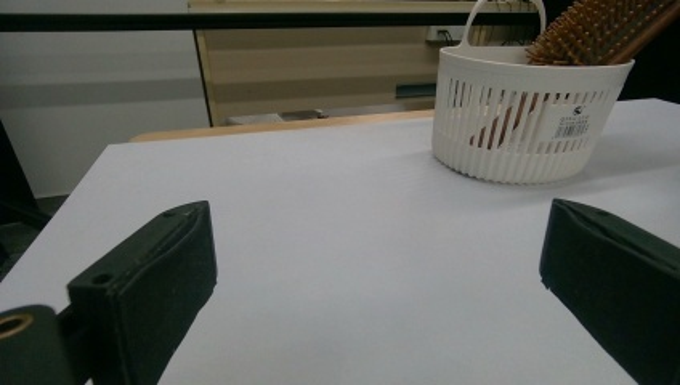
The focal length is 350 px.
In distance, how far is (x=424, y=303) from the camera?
0.189 meters

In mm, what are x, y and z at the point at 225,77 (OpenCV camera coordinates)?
(-440, -438, 1323)

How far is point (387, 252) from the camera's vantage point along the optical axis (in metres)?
0.226

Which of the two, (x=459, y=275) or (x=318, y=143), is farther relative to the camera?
(x=318, y=143)

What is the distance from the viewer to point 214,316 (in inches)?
7.09

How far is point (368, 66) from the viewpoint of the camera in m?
1.474

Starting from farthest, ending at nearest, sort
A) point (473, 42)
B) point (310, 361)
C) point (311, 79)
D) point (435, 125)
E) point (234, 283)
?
point (473, 42)
point (311, 79)
point (435, 125)
point (234, 283)
point (310, 361)

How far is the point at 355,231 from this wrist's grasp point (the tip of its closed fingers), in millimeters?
134

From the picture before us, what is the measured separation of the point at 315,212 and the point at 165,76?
122.3cm

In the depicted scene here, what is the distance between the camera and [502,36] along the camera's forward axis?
157.8cm

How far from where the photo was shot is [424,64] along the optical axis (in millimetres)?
1544

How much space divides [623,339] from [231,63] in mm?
1414

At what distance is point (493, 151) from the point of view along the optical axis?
29.4cm

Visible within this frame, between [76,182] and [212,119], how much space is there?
55.2 cm

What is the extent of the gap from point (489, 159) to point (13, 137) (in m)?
1.511

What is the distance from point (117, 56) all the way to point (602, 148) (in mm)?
1369

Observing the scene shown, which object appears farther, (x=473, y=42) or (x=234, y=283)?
(x=473, y=42)

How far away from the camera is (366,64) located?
4.820 feet

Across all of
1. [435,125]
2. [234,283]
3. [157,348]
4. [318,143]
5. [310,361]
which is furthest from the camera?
[318,143]

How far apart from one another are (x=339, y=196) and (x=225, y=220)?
0.091 m

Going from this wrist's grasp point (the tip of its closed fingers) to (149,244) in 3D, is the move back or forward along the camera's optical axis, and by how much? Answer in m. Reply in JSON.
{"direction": "back", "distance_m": 0.046}

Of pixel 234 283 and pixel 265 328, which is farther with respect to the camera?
pixel 234 283

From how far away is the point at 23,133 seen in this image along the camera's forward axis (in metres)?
1.168

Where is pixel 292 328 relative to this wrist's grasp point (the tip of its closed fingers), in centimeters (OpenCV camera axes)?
(-3.4, 6.1, 6.1)

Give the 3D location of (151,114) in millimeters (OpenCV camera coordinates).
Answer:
(-696, -287, 1274)

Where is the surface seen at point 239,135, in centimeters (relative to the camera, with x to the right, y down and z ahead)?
(-11.8, -6.6, 40.5)

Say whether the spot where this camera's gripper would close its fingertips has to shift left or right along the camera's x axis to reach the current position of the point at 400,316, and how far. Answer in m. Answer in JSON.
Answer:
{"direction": "right", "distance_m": 0.021}
